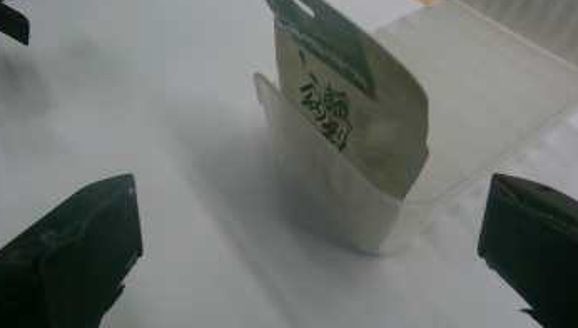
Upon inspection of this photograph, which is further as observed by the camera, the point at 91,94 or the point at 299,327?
the point at 91,94

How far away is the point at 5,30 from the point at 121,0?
0.147 metres

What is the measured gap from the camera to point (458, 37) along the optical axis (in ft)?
0.944

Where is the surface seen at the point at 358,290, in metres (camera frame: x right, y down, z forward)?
(0.044, 0.080, 0.231)

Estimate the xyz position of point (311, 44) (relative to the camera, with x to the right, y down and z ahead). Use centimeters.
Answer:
(1.0, -5.4, 16.4)

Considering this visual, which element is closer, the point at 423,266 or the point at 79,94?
the point at 423,266

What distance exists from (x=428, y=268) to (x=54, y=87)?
0.355 m

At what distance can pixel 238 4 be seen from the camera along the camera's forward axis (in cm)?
40.3

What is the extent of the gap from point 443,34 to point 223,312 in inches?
10.31

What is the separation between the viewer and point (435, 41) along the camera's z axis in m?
0.289

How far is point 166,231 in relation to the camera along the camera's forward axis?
0.836 ft

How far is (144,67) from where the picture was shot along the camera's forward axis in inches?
13.70

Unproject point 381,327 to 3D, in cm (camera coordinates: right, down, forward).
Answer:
(5.6, 9.8, 21.9)

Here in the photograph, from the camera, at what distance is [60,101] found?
1.064 ft

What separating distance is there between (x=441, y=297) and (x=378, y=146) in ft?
0.416

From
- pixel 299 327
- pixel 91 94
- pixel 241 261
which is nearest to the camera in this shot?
pixel 299 327

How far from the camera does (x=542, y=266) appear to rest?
0.074 m

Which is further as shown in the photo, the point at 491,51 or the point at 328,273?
the point at 491,51

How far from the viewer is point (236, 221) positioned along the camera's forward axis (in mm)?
259

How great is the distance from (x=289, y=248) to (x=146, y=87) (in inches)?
8.02

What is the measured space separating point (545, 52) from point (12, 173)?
0.429 m

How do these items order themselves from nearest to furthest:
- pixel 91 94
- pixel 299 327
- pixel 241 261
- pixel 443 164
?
pixel 299 327, pixel 241 261, pixel 443 164, pixel 91 94

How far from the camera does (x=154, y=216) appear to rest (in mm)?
261
